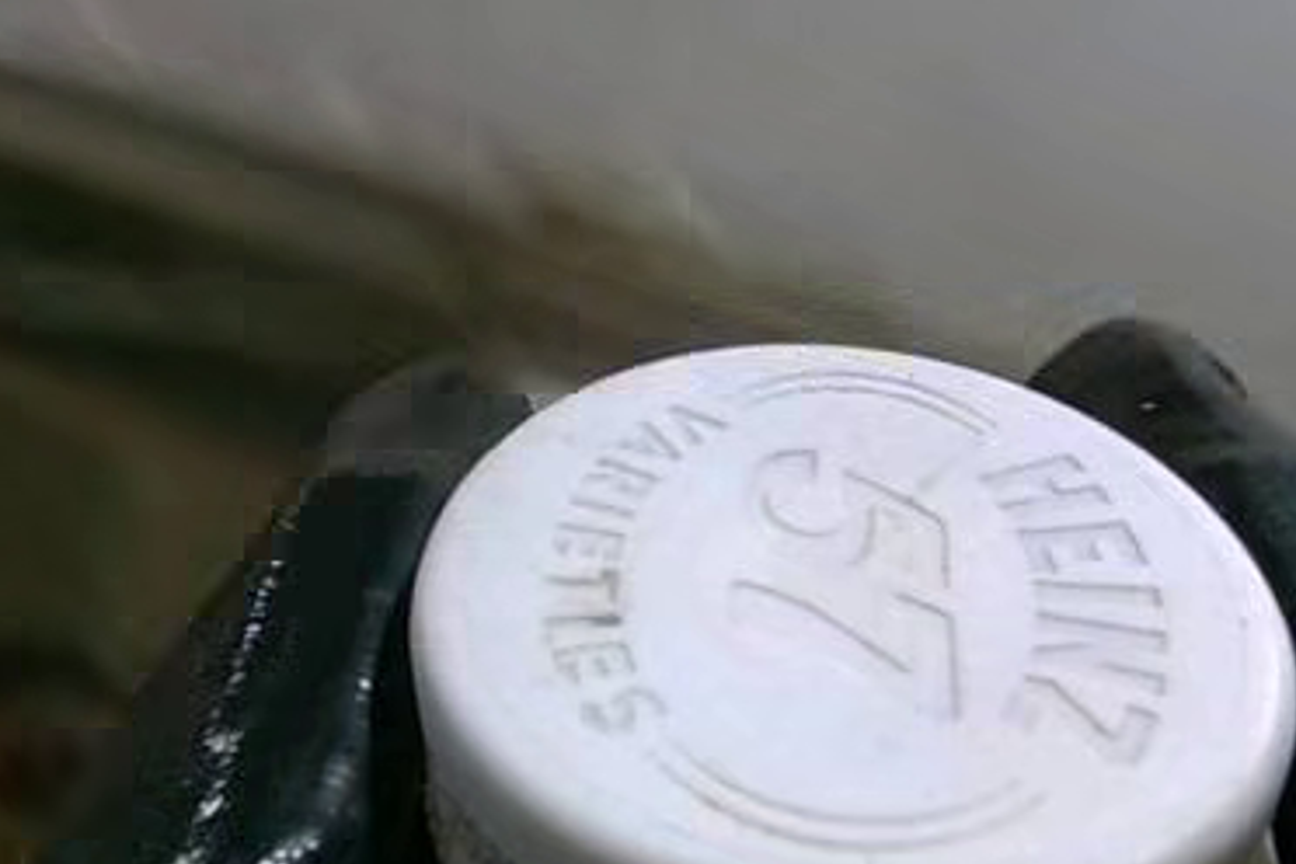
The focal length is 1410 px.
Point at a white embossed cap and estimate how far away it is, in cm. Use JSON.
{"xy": [855, 702], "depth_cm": 5.9}
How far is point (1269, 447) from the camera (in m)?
0.07
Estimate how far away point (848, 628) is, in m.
0.06
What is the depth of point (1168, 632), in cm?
6.1
